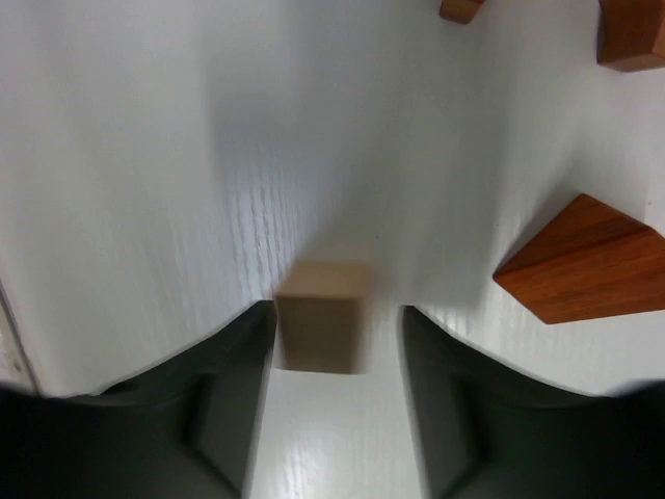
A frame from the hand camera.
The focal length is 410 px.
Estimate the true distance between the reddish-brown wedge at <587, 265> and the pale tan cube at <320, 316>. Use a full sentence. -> Going straight from the reddish-brown wedge at <587, 265> to the pale tan cube at <320, 316> covers 8.1 centimeters.
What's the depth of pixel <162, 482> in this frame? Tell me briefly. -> In camera coordinates, pixel <162, 482> has a depth of 6.5 centimeters.
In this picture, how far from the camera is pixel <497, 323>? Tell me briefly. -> The depth of pixel <497, 323> is 15.4 centimeters.
